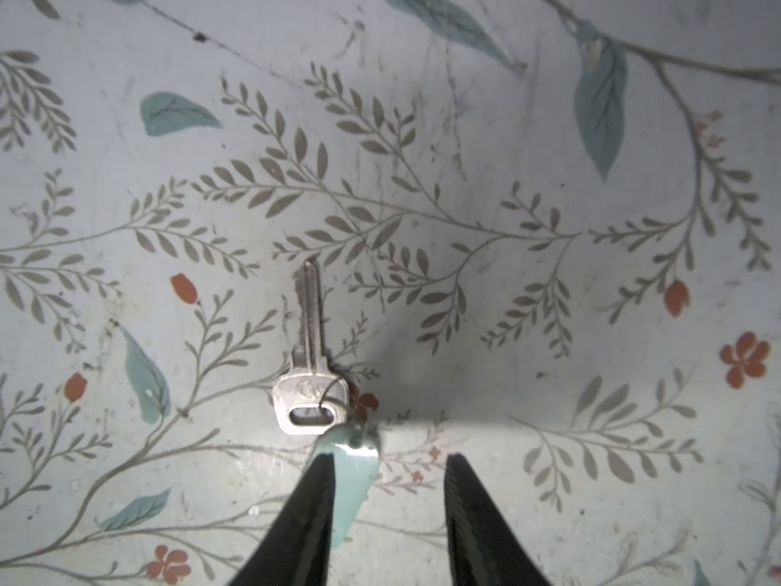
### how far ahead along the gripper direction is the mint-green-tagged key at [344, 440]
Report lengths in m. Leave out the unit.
0.014

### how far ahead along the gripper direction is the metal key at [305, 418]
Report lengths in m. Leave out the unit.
0.018

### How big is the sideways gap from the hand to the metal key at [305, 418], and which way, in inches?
1.1 to the left

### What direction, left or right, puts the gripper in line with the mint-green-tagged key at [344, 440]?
left

